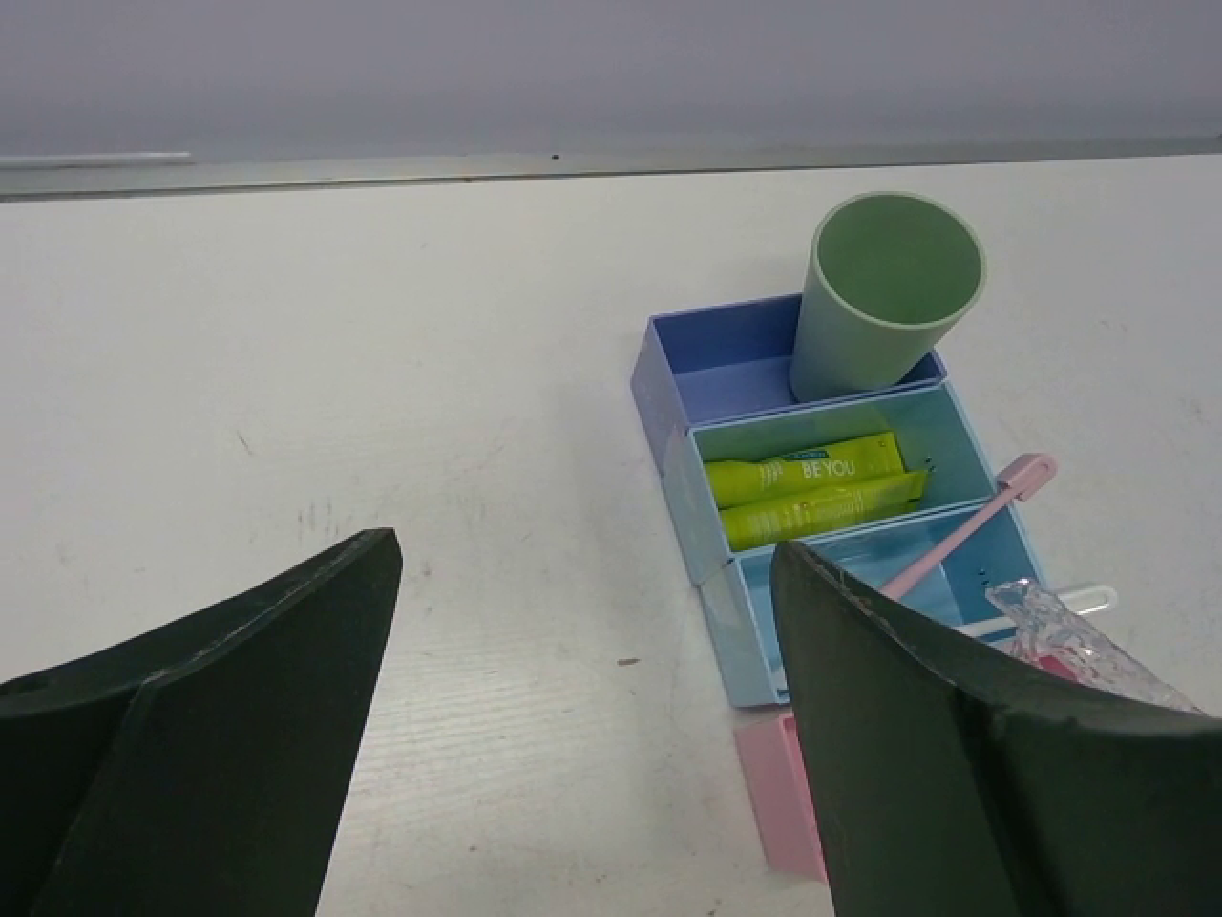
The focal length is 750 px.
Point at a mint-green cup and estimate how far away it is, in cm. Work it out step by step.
Position in the image: (898, 262)
Edges: (876, 388), (909, 196)
Size in the image = √((909 − 876)² + (388 − 196)²) = 195 px
True size ≈ 10.4 cm
Depth = focal length × true size / size in the image = 750 × 10.4 / 195 = 40.0 cm
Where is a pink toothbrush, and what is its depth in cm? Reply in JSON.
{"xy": [1033, 469], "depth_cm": 40.5}
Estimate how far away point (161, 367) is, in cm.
45.1
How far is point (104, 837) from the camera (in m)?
0.065
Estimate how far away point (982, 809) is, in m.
0.064
